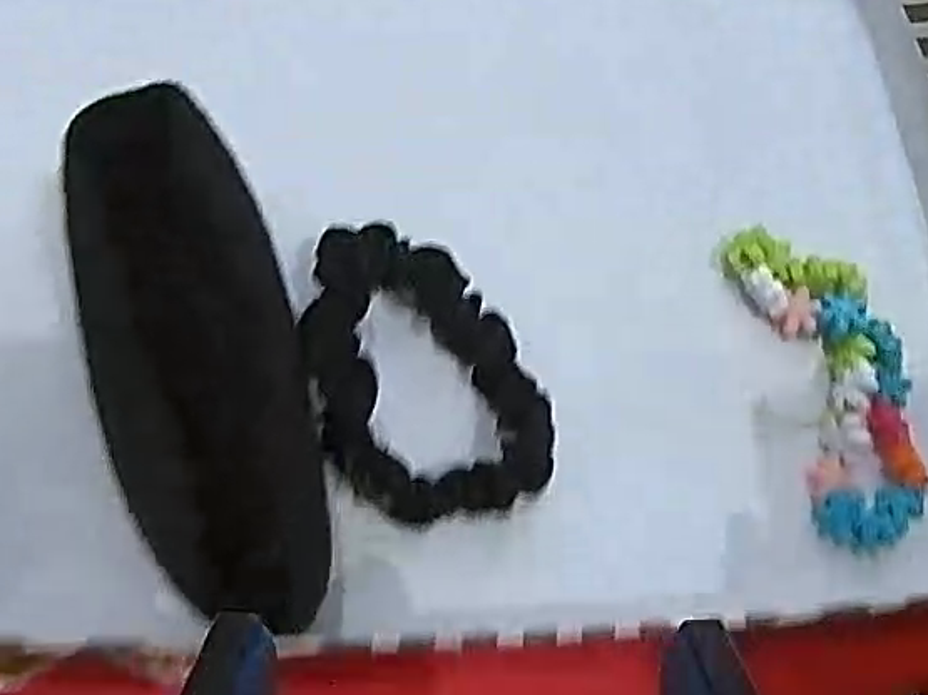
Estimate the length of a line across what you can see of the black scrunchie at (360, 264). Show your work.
Actual size ≈ 6.3 cm
Edges: (395, 233), (454, 514)
Apparent size = sqrt((454 - 395)^2 + (514 - 233)^2) = 287 px
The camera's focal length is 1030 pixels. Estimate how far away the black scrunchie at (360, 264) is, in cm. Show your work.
Distance from the camera = focal length * actual size / apparent size = 1030 * 6.3 / 287 = 22.6 cm
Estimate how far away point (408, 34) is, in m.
0.257
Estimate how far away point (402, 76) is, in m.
0.252
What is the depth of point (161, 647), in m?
0.192
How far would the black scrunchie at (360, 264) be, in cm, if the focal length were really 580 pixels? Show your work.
Distance from the camera = focal length * actual size / apparent size = 580 * 6.3 / 287 = 12.7 cm
